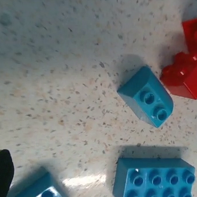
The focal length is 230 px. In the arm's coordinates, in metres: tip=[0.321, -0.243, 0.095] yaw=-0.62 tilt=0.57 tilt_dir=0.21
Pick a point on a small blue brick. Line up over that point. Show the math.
Small blue brick: pixel (145, 96)
Spot straight below the gripper: (74, 120)
Gap right in the picture ≈ 0.042 m
Gap up in the picture ≈ 0.019 m
Picture right, in the arm's axes = (cos(yaw), sin(yaw)) = (cos(-0.62), sin(-0.62)) = (0.814, -0.581)
Picture up, in the arm's axes = (-sin(yaw), cos(yaw)) = (0.581, 0.814)
Move = gap right × picture right + gap up × picture up = 0.042 × (0.814, -0.581) + 0.019 × (0.581, 0.814) = (0.045, -0.009) m
Goal = tip + move = (0.321, -0.243) + (0.045, -0.009) = (0.366, -0.252) m
Distance to move = √(0.045² + (-0.009)²) = 0.046 m
Already lined up (within 0.02 m)? 0.046 ≥ 0.02, so no
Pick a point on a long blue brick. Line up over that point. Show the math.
Long blue brick: pixel (155, 183)
Spot straight below the gripper: (74, 120)
Gap right in the picture ≈ 0.056 m
Gap up in the picture ≈ -0.050 m
Picture right, in the arm's axes = (cos(yaw), sin(yaw)) = (cos(-0.62), sin(-0.62)) = (0.814, -0.581)
Picture up, in the arm's axes = (-sin(yaw), cos(yaw)) = (0.581, 0.814)
Move = gap right × picture right + gap up × picture up = 0.056 × (0.814, -0.581) + (-0.050) × (0.581, 0.814) = (0.017, -0.073) m
Goal = tip + move = (0.321, -0.243) + (0.017, -0.073) = (0.338, -0.316) m
Distance to move = √(0.017² + (-0.073)²) = 0.075 m
Already lined up (within 0.02 m)? 0.075 ≥ 0.02, so no
